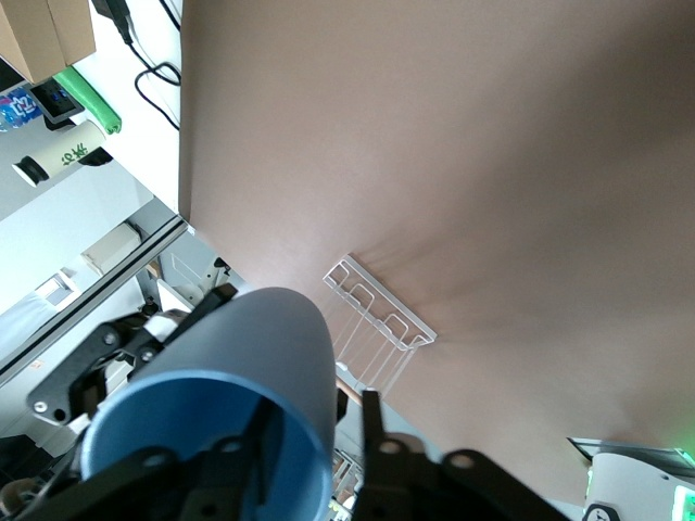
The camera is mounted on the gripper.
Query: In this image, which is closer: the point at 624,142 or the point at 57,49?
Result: point at 624,142
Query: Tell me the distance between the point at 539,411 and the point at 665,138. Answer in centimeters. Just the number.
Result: 56.3
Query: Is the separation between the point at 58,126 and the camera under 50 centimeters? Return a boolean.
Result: false
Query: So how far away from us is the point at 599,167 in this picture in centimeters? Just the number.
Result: 37.9
